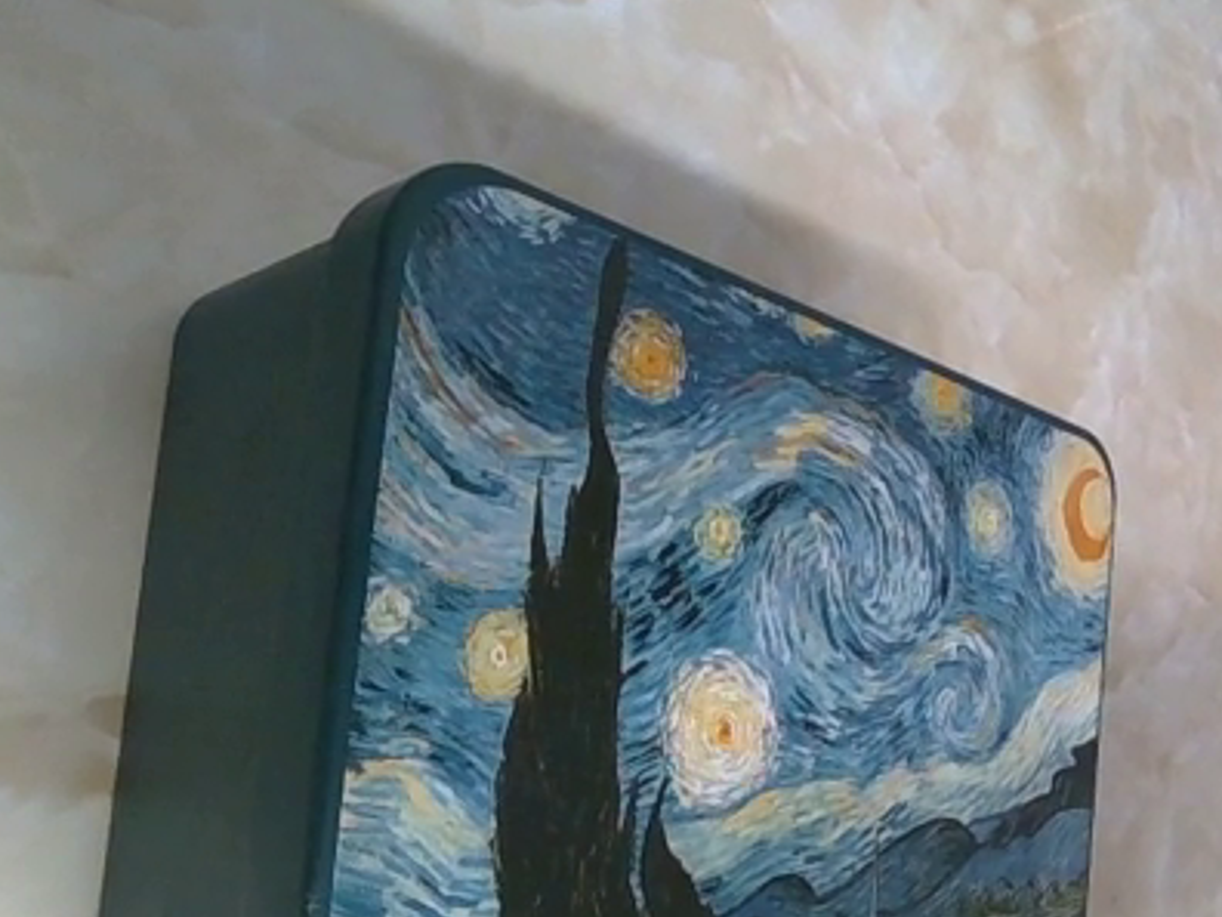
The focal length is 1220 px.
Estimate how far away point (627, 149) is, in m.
0.26
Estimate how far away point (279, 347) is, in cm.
15.9
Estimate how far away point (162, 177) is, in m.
0.19
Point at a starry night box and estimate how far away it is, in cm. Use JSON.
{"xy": [606, 785], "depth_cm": 16.5}
